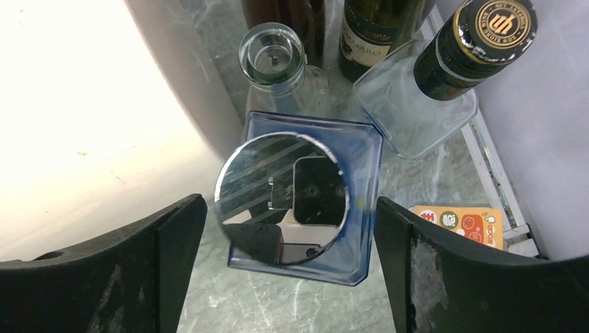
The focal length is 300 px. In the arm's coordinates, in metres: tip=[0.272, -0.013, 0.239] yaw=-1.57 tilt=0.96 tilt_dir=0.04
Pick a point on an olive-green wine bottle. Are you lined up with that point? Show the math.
Olive-green wine bottle: pixel (381, 22)
Where the gripper would land if it went straight down: (288, 202)
Gap right in the picture ≈ 0.065 m
Gap up in the picture ≈ 0.140 m
Picture right, in the arm's axes = (cos(yaw), sin(yaw)) = (cos(-1.57), sin(-1.57)) = (0.001, -1.000)
Picture up, in the arm's axes = (-sin(yaw), cos(yaw)) = (1.000, 0.001)
Move = gap right × picture right + gap up × picture up = 0.065 × (0.001, -1.000) + 0.140 × (1.000, 0.001) = (0.140, -0.065) m
Target = tip + move = (0.272, -0.013) + (0.140, -0.065) = (0.412, -0.078) m
Distance to move = √(0.140² + (-0.065)²) = 0.154 m
Lined up (within 0.02 m)? 0.154 ≥ 0.02, so no
